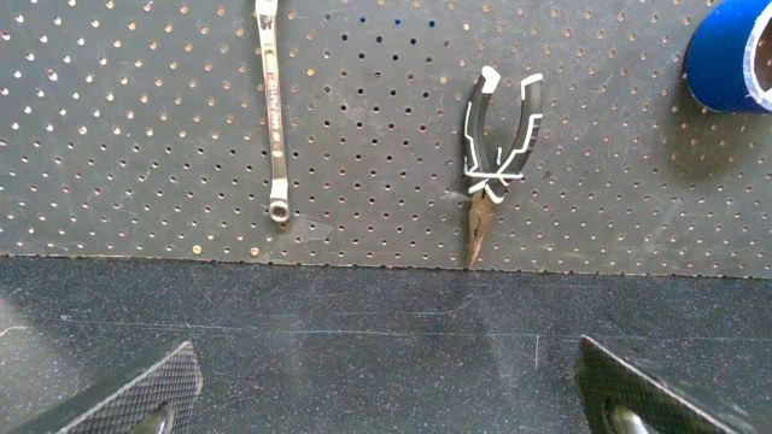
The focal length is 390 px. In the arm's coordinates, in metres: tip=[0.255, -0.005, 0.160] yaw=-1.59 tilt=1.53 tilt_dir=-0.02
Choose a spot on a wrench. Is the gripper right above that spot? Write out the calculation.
Wrench: at (272, 92)
Spot straight below the gripper: below the picture
Gap right in the picture ≈ -0.094 m
Gap up in the picture ≈ 0.228 m
Picture right, in the arm's axes = (cos(yaw), sin(yaw)) = (cos(-1.59), sin(-1.59)) = (-0.019, -1.000)
Picture up, in the arm's axes = (-sin(yaw), cos(yaw)) = (1.000, -0.019)
Move = gap right × picture right + gap up × picture up = -0.094 × (-0.019, -1.000) + 0.228 × (1.000, -0.019) = (0.230, 0.090) m
Target = tip + move = (0.255, -0.005) + (0.230, 0.090) = (0.485, 0.085) m
Length of the move = √(0.230² + 0.090²) = 0.247 m
Lined up (within 0.02 m)? 0.247 ≥ 0.02, so no
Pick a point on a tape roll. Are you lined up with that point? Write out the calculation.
Tape roll: at (730, 46)
Spot straight below the gripper: below the picture
Gap right in the picture ≈ 0.224 m
Gap up in the picture ≈ 0.240 m
Picture right, in the arm's axes = (cos(yaw), sin(yaw)) = (cos(-1.59), sin(-1.59)) = (-0.019, -1.000)
Picture up, in the arm's axes = (-sin(yaw), cos(yaw)) = (1.000, -0.019)
Move = gap right × picture right + gap up × picture up = 0.224 × (-0.019, -1.000) + 0.240 × (1.000, -0.019) = (0.236, -0.229) m
Target = tip + move = (0.255, -0.005) + (0.236, -0.229) = (0.491, -0.234) m
Length of the move = √(0.236² + (-0.229)²) = 0.329 m
Lined up (within 0.02 m)? 0.329 ≥ 0.02, so no
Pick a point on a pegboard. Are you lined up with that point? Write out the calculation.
Pegboard: at (135, 162)
Spot straight below the gripper: below the picture
Gap right in the picture ≈ -0.211 m
Gap up in the picture ≈ 0.225 m
Picture right, in the arm's axes = (cos(yaw), sin(yaw)) = (cos(-1.59), sin(-1.59)) = (-0.019, -1.000)
Picture up, in the arm's axes = (-sin(yaw), cos(yaw)) = (1.000, -0.019)
Move = gap right × picture right + gap up × picture up = -0.211 × (-0.019, -1.000) + 0.225 × (1.000, -0.019) = (0.229, 0.207) m
Target = tip + move = (0.255, -0.005) + (0.229, 0.207) = (0.484, 0.202) m
Length of the move = √(0.229² + 0.207²) = 0.309 m
Lined up (within 0.02 m)? 0.309 ≥ 0.02, so no
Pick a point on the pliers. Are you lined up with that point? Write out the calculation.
Pliers: at (486, 164)
Spot straight below the gripper: below the picture
Gap right in the picture ≈ 0.076 m
Gap up in the picture ≈ 0.237 m
Picture right, in the arm's axes = (cos(yaw), sin(yaw)) = (cos(-1.59), sin(-1.59)) = (-0.019, -1.000)
Picture up, in the arm's axes = (-sin(yaw), cos(yaw)) = (1.000, -0.019)
Move = gap right × picture right + gap up × picture up = 0.076 × (-0.019, -1.000) + 0.237 × (1.000, -0.019) = (0.236, -0.081) m
Target = tip + move = (0.255, -0.005) + (0.236, -0.081) = (0.491, -0.086) m
Length of the move = √(0.236² + (-0.081)²) = 0.250 m
Lined up (within 0.02 m)? 0.250 ≥ 0.02, so no
